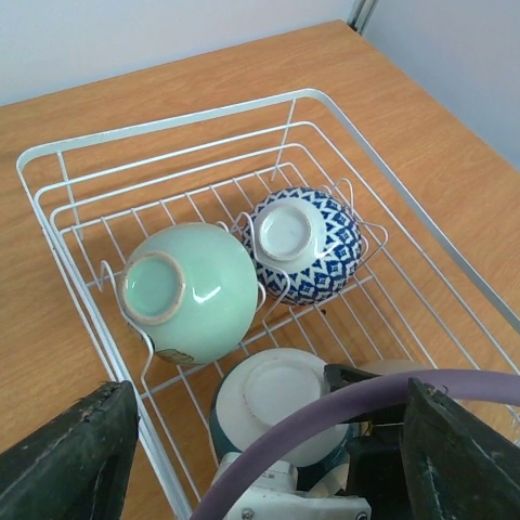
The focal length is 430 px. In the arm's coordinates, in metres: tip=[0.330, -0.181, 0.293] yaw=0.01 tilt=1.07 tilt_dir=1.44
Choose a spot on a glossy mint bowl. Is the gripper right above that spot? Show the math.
Glossy mint bowl: pixel (189, 282)
Where the gripper would land: (174, 502)
Offset right in the image ≈ -0.015 m, ignoring height (the point only appears right of the landing spot because of the viewpoint)
Offset up in the image ≈ 0.128 m
Image right, in the arm's axes = (cos(yaw), sin(yaw)) = (cos(0.01), sin(0.01)) = (1.000, 0.010)
Image up, in the arm's axes = (-sin(yaw), cos(yaw)) = (-0.010, 1.000)
Move = offset right · image right + offset up · image up = -0.015 · (1.000, 0.010) + 0.128 · (-0.010, 1.000) = (-0.016, 0.128) m
New position = tip + move = (0.330, -0.181) + (-0.016, 0.128) = (0.314, -0.053) m
Distance to move = √((-0.016)² + 0.128²) = 0.129 m
Lined up (within 0.02 m)? 0.129 ≥ 0.02, so no
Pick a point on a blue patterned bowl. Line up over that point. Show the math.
Blue patterned bowl: pixel (307, 233)
Where the gripper would land: (174, 502)
Offset right in the image ≈ 0.079 m
Offset up in the image ≈ 0.195 m
Image right, in the arm's axes = (cos(yaw), sin(yaw)) = (cos(0.01), sin(0.01)) = (1.000, 0.010)
Image up, in the arm's axes = (-sin(yaw), cos(yaw)) = (-0.010, 1.000)
Move = offset right · image right + offset up · image up = 0.079 · (1.000, 0.010) + 0.195 · (-0.010, 1.000) = (0.077, 0.196) m
New position = tip + move = (0.330, -0.181) + (0.077, 0.196) = (0.407, 0.015) m
Distance to move = √(0.077² + 0.196²) = 0.211 m
Lined up already (within 0.02 m)? 0.211 ≥ 0.02, so no
